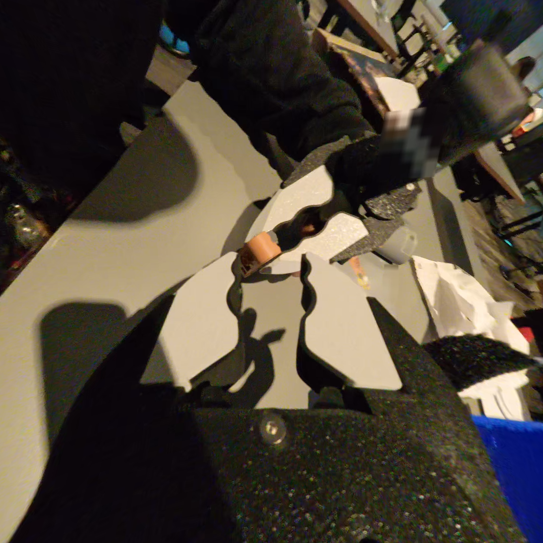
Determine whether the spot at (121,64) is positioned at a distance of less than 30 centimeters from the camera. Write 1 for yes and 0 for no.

1

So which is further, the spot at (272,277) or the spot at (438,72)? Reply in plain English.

Out of the spot at (272,277) and the spot at (438,72), the one further from the camera is the spot at (438,72).

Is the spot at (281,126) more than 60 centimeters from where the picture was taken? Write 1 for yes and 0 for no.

0

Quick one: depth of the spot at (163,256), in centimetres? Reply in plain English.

The distance between the camera and the spot at (163,256) comes out to 20.1 centimeters.

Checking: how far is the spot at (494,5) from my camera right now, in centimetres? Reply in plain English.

The depth of the spot at (494,5) is 340.6 centimeters.

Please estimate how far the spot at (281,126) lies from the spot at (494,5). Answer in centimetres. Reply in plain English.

From the spot at (281,126) to the spot at (494,5) it is 594.2 centimeters.

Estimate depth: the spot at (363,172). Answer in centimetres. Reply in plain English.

Along the camera's viewing axis, the spot at (363,172) is 18.4 centimeters out.

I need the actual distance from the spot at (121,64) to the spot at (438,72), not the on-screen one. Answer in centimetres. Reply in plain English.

Going straight from the spot at (121,64) to the spot at (438,72) covers 396.2 centimeters.

